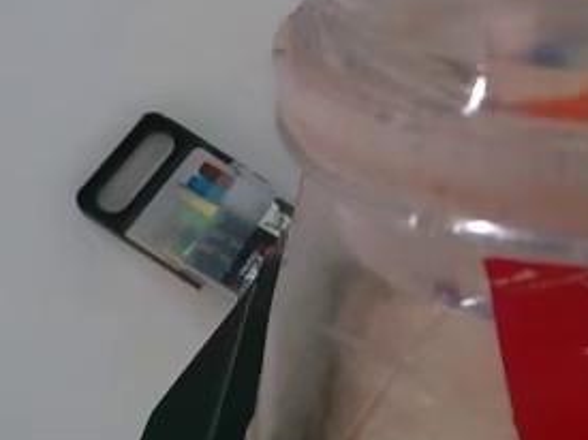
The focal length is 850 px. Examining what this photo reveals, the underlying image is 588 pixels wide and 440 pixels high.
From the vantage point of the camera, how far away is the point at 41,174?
552 millimetres

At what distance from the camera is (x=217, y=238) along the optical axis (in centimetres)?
53.3

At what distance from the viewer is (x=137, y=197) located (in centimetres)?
55.1

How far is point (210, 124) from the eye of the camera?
23.13 inches

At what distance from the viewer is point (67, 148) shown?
1.830 feet

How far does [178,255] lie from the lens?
1.752 feet

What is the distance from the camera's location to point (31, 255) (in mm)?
546

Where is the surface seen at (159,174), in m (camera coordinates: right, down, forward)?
(-0.082, -0.030, 0.556)

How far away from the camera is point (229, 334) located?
0.082 m

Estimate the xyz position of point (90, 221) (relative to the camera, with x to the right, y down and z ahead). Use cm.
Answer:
(-12.3, -0.1, 55.8)

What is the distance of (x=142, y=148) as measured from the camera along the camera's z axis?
56.0 cm
